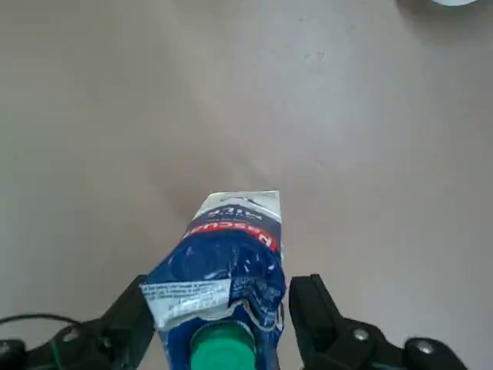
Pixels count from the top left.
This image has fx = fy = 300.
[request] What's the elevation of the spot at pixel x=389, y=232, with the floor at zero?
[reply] Its height is 0.0 in.
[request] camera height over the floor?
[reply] It's 12.5 in up.
